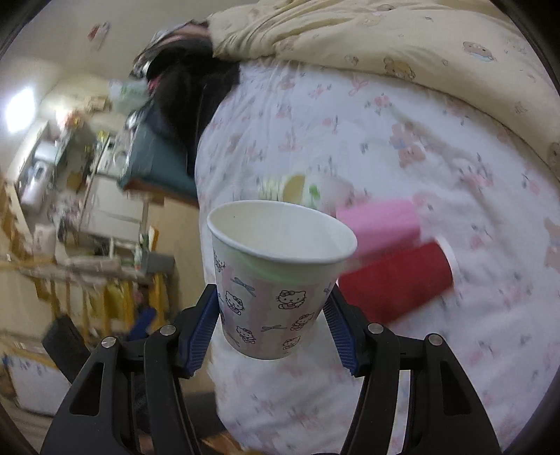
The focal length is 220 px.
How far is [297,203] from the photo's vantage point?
29.0 centimetres

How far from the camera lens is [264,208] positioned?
0.115 m

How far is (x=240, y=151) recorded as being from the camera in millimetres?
461

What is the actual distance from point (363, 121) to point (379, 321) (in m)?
0.302

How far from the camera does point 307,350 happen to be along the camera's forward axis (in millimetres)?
284

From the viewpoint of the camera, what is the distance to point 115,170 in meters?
2.086

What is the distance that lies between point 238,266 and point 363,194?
0.865ft

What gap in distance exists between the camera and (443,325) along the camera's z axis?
179 millimetres

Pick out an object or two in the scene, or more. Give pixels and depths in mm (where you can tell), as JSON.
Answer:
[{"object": "held cup", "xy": [276, 276], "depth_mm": 73}, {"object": "bright lamp glare", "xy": [19, 108]}, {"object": "bed sheet", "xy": [490, 350]}]

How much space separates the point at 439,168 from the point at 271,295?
0.282 metres

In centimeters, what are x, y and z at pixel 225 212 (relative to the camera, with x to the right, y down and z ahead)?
(-2.2, -1.0, 10.1)

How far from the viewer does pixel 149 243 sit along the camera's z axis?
1.970m

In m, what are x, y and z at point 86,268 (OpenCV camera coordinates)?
(-1.203, 0.230, 1.012)

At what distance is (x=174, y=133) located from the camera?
51.4 centimetres

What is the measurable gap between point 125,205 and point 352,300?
271.0 centimetres

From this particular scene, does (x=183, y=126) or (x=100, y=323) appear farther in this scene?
(x=100, y=323)

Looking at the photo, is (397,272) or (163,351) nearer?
(163,351)

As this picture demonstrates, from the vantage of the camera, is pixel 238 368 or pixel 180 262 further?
pixel 180 262
